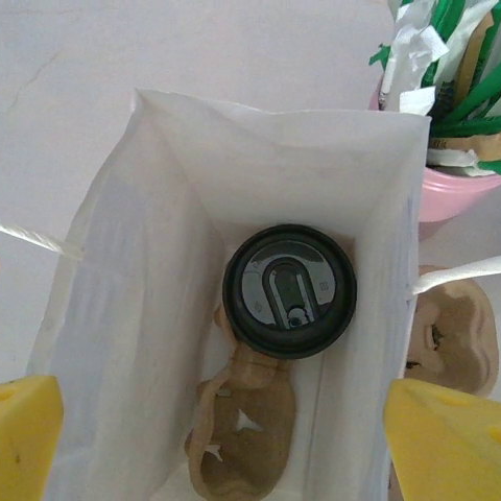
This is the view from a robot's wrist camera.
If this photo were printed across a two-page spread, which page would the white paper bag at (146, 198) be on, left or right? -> Left.
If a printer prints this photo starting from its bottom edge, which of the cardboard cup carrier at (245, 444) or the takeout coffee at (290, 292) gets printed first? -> The cardboard cup carrier.
